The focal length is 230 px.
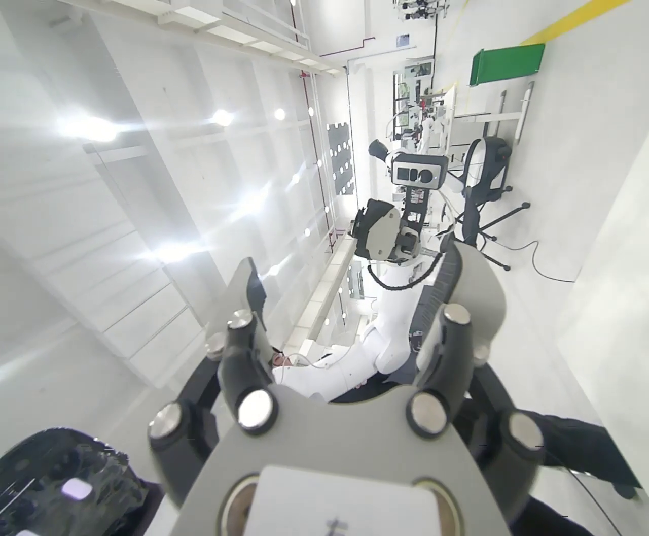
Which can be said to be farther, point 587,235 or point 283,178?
point 283,178

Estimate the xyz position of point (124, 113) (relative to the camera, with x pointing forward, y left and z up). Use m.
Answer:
(4.750, 4.603, 2.874)

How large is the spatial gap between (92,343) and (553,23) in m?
8.808

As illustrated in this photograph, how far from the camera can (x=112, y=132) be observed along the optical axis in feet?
15.240

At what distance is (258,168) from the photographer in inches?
259.44

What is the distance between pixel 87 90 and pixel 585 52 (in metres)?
7.281

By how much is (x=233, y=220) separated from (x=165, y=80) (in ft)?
10.978

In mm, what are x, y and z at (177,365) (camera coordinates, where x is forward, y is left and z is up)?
(6053, 4456, -3057)

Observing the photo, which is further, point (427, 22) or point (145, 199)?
point (427, 22)

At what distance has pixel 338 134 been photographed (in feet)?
26.236

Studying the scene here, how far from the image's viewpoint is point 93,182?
460.5cm

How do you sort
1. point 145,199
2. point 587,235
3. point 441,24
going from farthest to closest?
1. point 441,24
2. point 145,199
3. point 587,235

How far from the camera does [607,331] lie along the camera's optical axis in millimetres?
335

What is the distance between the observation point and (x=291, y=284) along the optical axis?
24.586 feet

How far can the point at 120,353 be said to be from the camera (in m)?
5.249

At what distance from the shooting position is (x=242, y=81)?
620.9cm

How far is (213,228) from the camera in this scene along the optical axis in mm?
5839

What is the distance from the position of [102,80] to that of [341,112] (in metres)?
5.966

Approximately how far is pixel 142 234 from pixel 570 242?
709.9cm

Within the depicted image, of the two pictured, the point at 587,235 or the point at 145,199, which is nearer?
the point at 587,235

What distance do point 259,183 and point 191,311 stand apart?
4.029m

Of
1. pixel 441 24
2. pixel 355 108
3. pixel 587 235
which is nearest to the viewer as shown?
pixel 587 235

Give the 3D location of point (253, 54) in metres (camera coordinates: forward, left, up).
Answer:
(6.340, 2.546, 5.513)
